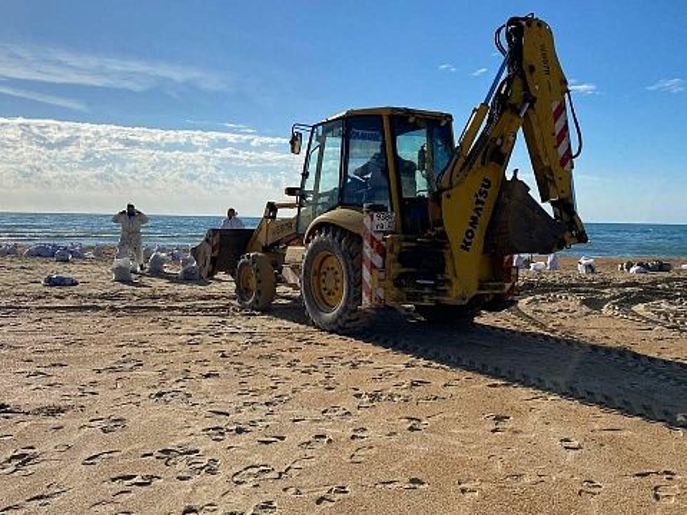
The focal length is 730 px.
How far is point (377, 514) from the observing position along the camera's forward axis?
3321 mm

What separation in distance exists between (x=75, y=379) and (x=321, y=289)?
141 inches

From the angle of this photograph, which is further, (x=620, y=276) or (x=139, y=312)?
(x=620, y=276)

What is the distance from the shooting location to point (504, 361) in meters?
6.98

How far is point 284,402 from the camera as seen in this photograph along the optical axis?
5.20 m

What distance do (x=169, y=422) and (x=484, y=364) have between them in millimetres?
3277

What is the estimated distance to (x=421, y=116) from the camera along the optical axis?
8394mm

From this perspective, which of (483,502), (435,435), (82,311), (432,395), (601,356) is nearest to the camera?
(483,502)

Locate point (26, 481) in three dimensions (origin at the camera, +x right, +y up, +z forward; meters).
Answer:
(-1.57, -1.11, 3.55)

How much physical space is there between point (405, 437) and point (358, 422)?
40 cm

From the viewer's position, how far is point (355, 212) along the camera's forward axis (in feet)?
27.4

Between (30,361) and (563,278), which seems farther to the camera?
(563,278)

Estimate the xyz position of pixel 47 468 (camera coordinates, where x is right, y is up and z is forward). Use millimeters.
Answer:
(-1540, -1100, 3737)

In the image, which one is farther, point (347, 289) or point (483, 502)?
point (347, 289)

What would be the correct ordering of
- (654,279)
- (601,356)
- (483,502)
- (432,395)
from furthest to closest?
(654,279) → (601,356) → (432,395) → (483,502)

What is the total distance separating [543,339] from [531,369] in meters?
1.82

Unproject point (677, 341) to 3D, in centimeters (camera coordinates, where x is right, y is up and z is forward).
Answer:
(385, -96, 851)

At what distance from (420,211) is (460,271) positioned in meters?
0.99

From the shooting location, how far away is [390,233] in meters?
7.81

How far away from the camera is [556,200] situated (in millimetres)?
7416

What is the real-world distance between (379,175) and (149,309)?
401 centimetres

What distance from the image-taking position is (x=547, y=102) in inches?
286

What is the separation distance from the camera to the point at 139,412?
481cm
